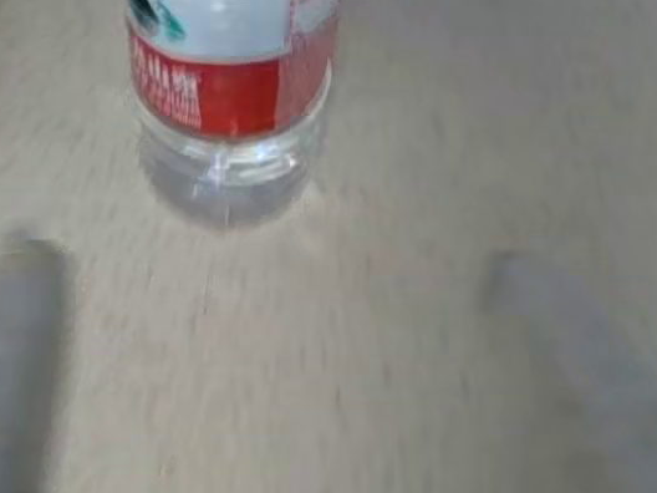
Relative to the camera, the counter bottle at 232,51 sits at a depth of 0.206 meters.
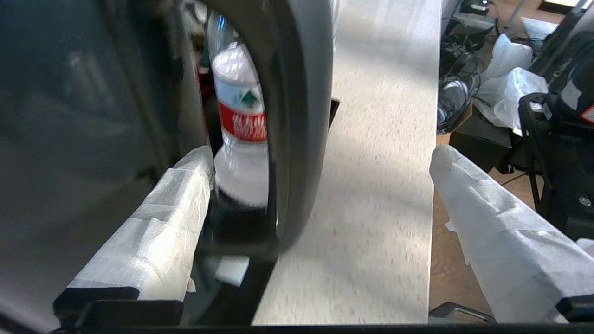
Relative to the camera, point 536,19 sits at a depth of 2.453 meters.
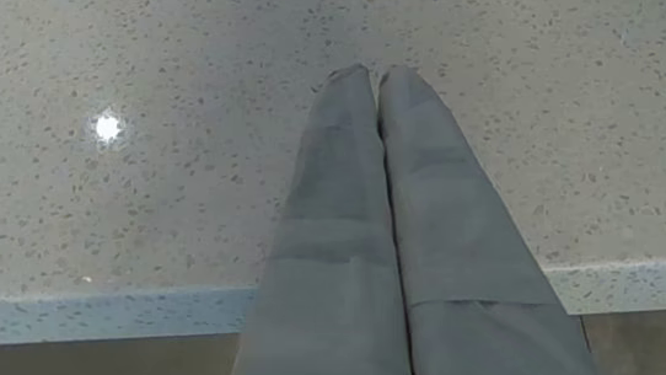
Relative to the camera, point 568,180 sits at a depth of 0.340 meters.
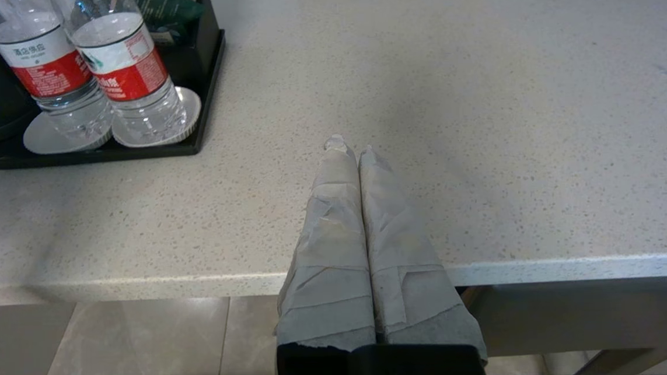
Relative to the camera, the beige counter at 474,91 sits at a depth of 0.404 meters.
